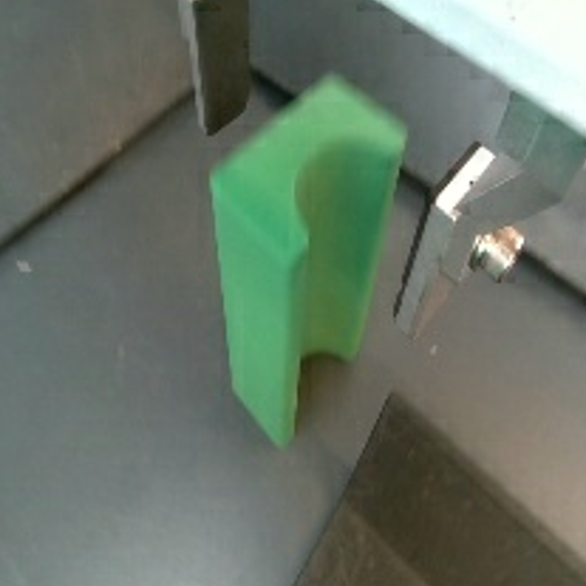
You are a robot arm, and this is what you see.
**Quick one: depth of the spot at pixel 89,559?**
7.0 in

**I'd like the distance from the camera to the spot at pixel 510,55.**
2.6 in

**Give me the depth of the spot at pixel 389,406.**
6.8 in

